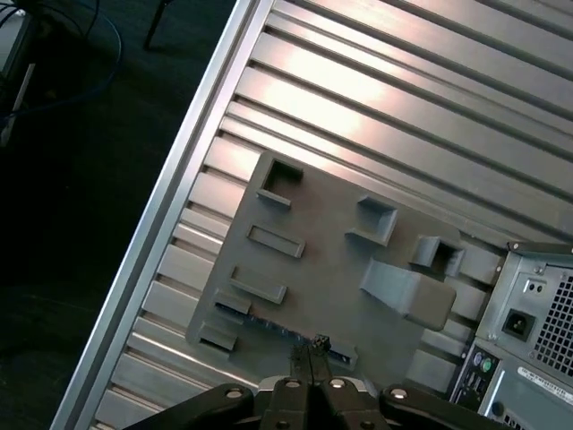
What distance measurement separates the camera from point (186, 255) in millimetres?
358

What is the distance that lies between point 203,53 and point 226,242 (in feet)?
3.46

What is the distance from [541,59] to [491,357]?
30.7cm

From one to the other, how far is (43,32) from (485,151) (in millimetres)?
1417

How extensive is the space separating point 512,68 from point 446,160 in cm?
12.0

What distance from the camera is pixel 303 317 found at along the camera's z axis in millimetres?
350

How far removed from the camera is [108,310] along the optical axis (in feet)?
1.17

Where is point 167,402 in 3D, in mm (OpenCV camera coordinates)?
(-117, 183, 351)

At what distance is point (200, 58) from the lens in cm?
119.7

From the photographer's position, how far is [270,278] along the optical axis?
1.148 ft

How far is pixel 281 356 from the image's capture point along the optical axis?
0.35 metres

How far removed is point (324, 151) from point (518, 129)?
0.667 ft

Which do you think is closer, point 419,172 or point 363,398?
point 363,398

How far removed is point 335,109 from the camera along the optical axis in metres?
0.36

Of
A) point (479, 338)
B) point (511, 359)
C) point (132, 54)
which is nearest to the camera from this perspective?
point (511, 359)

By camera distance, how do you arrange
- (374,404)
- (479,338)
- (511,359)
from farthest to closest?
1. (479,338)
2. (511,359)
3. (374,404)

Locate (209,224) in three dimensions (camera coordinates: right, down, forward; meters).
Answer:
(-0.076, 0.005, 0.360)

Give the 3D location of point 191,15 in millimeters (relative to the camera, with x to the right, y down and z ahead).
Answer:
(-323, -702, 1209)

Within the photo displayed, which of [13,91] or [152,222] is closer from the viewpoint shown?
[152,222]

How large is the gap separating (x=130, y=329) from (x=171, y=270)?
2.84 inches

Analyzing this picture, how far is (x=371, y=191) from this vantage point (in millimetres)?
358

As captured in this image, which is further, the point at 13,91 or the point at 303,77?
the point at 13,91

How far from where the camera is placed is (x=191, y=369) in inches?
13.88
